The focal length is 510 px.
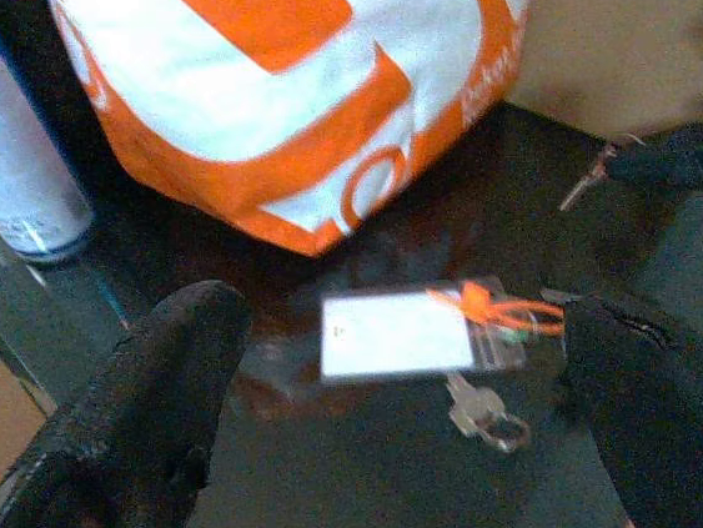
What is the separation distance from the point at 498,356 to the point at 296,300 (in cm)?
12.7

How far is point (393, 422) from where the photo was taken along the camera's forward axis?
269mm

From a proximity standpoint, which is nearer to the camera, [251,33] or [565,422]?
[251,33]

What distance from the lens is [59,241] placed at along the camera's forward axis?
352 millimetres

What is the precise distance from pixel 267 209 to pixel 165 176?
7.1 centimetres

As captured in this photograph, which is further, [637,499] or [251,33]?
[251,33]

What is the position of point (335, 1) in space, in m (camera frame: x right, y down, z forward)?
(-0.008, -0.123, 0.239)

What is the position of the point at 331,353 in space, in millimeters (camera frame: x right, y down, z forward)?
(-11, 52, 294)

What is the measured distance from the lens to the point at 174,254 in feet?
1.158

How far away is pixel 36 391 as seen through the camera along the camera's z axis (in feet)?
0.998

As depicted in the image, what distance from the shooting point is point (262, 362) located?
295mm

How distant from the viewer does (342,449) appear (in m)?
0.262

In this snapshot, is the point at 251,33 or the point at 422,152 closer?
the point at 251,33

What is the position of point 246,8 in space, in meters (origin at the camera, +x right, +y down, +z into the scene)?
(-0.045, -0.111, 0.222)

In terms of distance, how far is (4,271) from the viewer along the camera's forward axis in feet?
1.158

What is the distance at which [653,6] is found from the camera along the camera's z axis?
1.099 feet

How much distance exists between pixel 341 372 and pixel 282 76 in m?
0.159

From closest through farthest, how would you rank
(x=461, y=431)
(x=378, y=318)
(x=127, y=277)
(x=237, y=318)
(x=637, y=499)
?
(x=637, y=499) < (x=237, y=318) < (x=461, y=431) < (x=378, y=318) < (x=127, y=277)

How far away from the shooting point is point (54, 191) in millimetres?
330

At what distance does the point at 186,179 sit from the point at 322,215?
0.270 feet

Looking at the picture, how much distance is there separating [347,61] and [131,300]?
0.203m

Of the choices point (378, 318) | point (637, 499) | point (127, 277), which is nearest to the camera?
point (637, 499)
